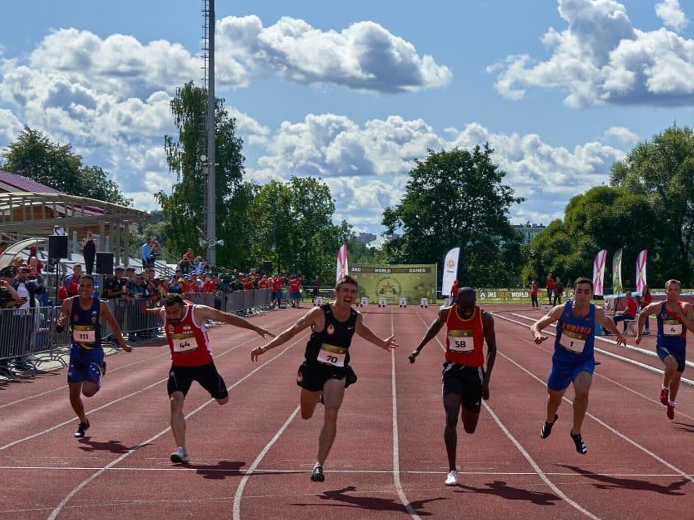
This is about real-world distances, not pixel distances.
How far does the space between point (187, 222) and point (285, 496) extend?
69.7m

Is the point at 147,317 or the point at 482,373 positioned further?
the point at 147,317

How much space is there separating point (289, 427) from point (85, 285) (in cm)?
307

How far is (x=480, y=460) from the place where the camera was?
39.8 ft

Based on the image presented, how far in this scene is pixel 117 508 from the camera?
9.29 m

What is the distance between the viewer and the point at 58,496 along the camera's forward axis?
32.3 feet

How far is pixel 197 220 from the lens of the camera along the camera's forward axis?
258ft

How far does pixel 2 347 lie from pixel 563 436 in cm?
1113

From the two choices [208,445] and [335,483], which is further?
[208,445]

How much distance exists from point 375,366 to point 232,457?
43.2 ft

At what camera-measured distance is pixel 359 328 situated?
11.0 m

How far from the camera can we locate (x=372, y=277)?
244ft

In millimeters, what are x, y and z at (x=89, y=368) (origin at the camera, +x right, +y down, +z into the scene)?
(-2973, 1257, 13713)

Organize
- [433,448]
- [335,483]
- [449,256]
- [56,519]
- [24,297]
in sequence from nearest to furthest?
[56,519] → [335,483] → [433,448] → [24,297] → [449,256]

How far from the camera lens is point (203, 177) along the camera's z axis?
77558mm

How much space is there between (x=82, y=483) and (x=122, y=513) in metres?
1.47

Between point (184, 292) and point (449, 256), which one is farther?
point (449, 256)

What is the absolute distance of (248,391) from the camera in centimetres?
1938

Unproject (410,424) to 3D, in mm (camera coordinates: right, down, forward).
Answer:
(800, 2096, 14993)

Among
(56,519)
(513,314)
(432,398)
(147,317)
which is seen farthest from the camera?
(513,314)

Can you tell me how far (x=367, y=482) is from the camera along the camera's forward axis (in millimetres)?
10696

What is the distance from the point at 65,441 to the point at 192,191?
213 feet

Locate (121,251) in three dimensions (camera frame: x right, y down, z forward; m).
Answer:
(-10.50, -0.41, 55.36)
